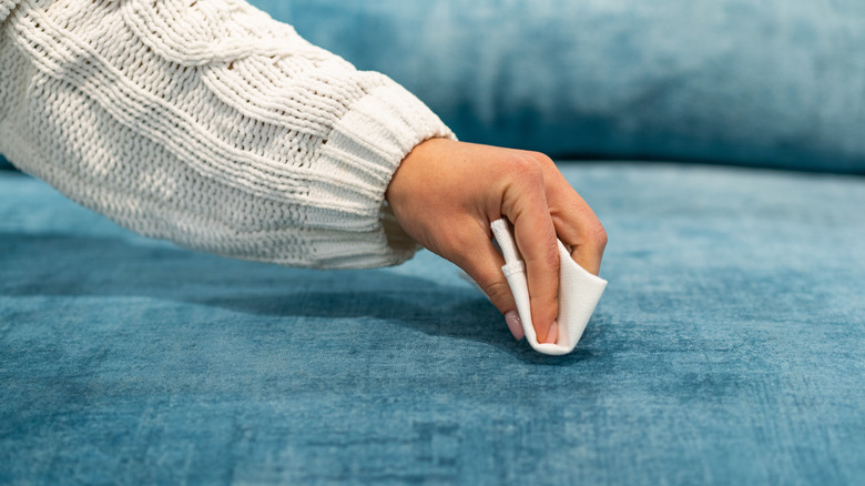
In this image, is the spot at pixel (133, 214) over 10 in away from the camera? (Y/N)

Y.

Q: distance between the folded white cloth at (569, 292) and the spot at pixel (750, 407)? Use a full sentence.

The 3D distance between the folded white cloth at (569, 292) and the spot at pixel (750, 407) comes to 10.2 cm.

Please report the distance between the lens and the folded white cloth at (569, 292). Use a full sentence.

The folded white cloth at (569, 292) appears at a camera distance of 56.7 cm.

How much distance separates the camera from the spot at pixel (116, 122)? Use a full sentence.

The spot at pixel (116, 122) lies at roughly 62.5 cm from the camera.

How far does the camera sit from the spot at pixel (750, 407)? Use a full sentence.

The range from the camera to the spot at pixel (750, 407) is 53.1 cm.

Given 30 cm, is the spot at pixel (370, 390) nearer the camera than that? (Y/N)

N.

